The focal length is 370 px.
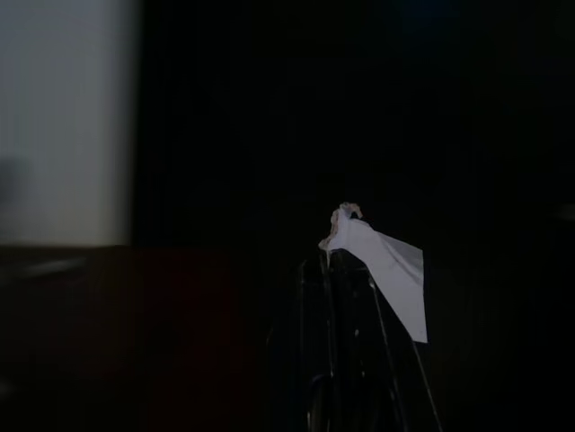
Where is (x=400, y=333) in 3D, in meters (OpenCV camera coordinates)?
(0.023, 0.024, 0.075)

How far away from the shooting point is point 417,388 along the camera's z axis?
6.7 centimetres

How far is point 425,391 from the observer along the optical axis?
0.07 m

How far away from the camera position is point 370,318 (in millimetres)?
75

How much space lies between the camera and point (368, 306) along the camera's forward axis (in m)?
0.08

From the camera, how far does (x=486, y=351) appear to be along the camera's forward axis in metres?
0.87

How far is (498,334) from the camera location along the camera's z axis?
2.836 ft

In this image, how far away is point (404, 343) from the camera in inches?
2.87

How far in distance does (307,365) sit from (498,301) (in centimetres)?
93.2

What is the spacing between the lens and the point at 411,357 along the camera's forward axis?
0.07 meters

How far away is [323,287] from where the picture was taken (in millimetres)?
82

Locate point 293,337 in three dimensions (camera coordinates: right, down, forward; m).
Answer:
(0.001, 0.025, 0.074)

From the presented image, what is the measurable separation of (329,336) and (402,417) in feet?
0.06

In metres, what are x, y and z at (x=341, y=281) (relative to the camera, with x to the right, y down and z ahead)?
(0.012, 0.015, 0.083)
